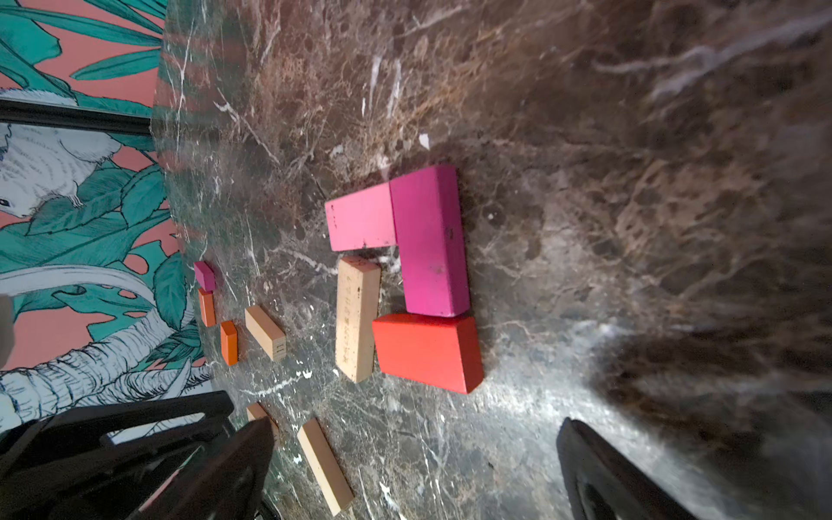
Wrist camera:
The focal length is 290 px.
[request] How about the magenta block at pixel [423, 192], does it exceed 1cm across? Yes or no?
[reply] Yes.
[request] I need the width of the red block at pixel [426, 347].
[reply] 3.2cm.
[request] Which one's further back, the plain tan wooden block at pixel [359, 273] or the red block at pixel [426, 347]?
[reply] The plain tan wooden block.
